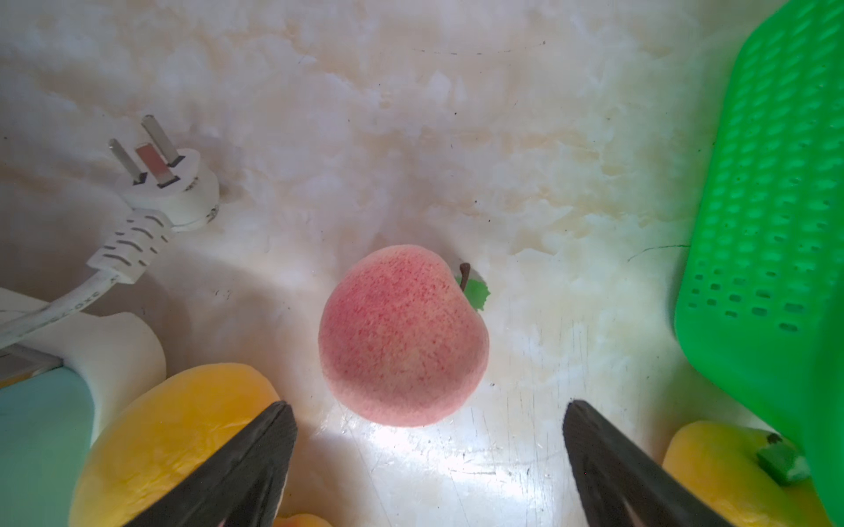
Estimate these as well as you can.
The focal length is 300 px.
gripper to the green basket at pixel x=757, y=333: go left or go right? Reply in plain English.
Horizontally, the green basket at pixel x=757, y=333 is offset from the gripper to the right.
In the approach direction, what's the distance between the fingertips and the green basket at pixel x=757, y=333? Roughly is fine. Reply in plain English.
The forward offset of the green basket at pixel x=757, y=333 from the gripper's fingertips along the gripper's axis is 3 cm.
